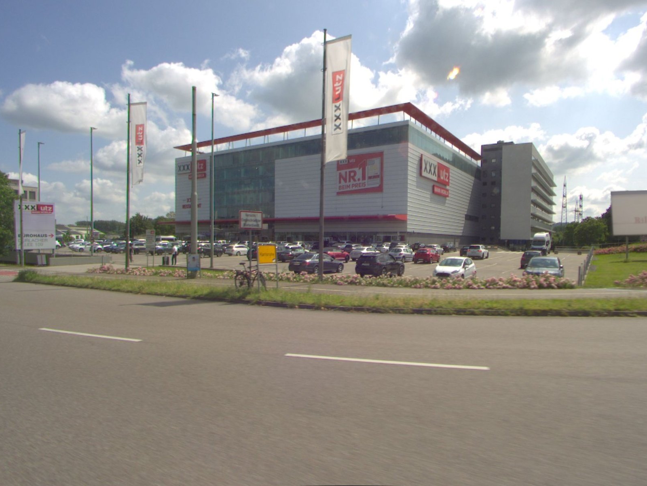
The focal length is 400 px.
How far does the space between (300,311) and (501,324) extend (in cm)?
490

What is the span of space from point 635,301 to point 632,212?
41.7 m

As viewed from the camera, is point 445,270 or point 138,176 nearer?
point 445,270

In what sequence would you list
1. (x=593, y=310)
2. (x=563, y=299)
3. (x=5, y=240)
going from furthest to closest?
(x=5, y=240) → (x=563, y=299) → (x=593, y=310)

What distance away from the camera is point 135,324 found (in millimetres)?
8573

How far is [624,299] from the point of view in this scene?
30.1ft

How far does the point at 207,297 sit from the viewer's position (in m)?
14.0

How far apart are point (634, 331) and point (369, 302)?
19.4ft

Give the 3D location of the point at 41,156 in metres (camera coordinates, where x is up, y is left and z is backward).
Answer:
(10.24, 34.47, -51.22)

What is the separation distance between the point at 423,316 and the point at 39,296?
13323 mm

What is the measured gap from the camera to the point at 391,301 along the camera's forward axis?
10.7m

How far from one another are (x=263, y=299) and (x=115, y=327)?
4861 mm

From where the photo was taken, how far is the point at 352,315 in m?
9.62

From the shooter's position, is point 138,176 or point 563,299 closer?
point 563,299

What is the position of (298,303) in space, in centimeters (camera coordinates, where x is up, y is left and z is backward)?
(-172, 73, -1172)

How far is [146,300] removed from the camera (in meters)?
13.2

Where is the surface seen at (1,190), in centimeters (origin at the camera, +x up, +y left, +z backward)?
(553, 3508, -4579)

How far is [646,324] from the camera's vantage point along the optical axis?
748 centimetres

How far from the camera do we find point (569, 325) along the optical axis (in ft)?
25.0

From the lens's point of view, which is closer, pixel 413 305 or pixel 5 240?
pixel 413 305

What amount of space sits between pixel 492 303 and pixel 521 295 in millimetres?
2480

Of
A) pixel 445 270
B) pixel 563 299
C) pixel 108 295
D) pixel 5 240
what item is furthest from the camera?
pixel 5 240

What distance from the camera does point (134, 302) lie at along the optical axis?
1268 centimetres
